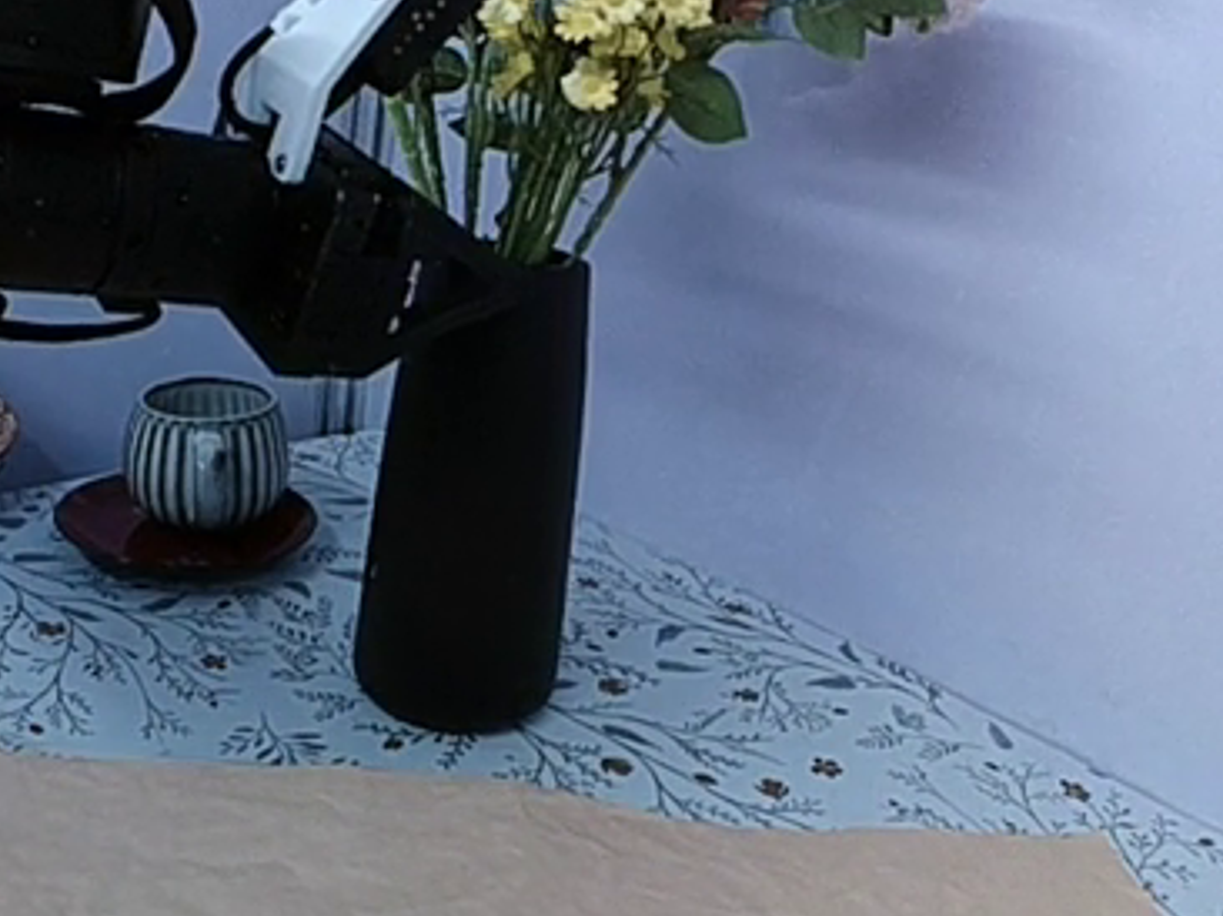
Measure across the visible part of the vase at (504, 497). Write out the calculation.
Real span ~ 8.8 cm
Edge pixels: (377, 485), (577, 505)
Span in pixels = sqrt((577 - 377)**2 + (505 - 485)**2) = 201 px
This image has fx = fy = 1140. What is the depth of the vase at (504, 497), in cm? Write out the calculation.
Distance from the camera = focal length * real span / span in pixels = 1140 * 8.8 / 201 = 49.9 cm
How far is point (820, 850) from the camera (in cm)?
46.3
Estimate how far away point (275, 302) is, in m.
0.334
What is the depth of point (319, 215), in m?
0.319
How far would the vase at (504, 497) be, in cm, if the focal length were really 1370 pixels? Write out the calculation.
Distance from the camera = focal length * real span / span in pixels = 1370 * 8.8 / 201 = 60.0 cm
